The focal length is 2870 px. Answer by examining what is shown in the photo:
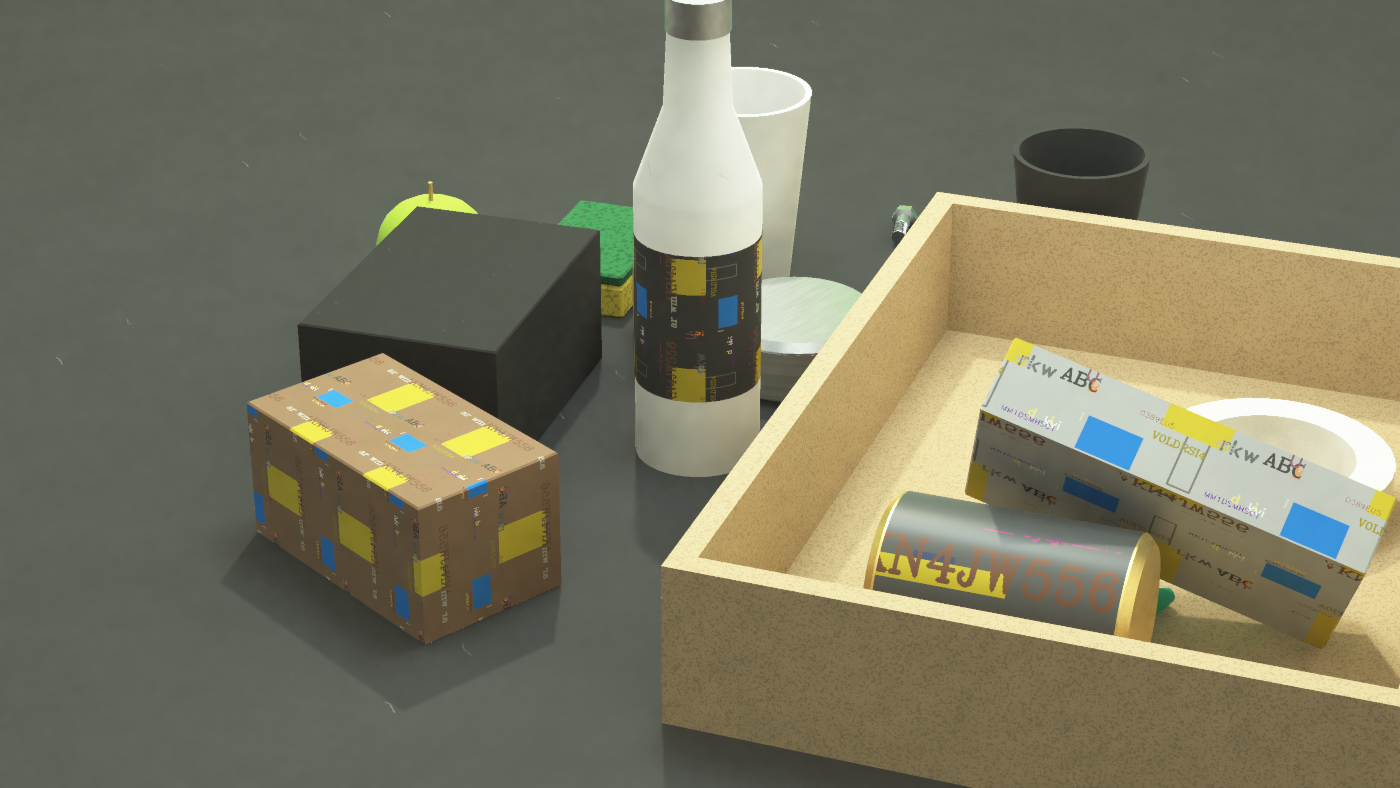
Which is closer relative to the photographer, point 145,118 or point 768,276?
point 768,276

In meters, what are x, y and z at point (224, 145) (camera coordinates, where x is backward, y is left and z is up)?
(-1.726, 0.286, 0.150)

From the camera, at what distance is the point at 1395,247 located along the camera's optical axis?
159.6cm

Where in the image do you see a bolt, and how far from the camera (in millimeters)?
[902,222], 1601 millimeters

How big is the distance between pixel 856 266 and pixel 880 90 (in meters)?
0.265

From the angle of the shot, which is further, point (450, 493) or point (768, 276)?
point (768, 276)

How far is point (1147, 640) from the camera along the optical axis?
1.191 meters

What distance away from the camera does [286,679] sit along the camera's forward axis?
1206mm

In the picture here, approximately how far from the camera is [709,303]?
1.320 m

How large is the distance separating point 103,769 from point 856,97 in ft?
2.642

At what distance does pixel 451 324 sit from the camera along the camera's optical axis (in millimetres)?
1342

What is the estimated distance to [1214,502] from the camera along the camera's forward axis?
1.152 meters

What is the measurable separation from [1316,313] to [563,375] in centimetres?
37.4

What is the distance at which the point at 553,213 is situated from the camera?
1.637 meters

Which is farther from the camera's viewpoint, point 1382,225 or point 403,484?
point 1382,225

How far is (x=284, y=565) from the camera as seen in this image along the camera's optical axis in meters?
1.289

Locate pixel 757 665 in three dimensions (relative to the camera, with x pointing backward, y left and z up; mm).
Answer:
(-1148, -23, -109)

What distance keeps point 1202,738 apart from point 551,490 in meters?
0.313
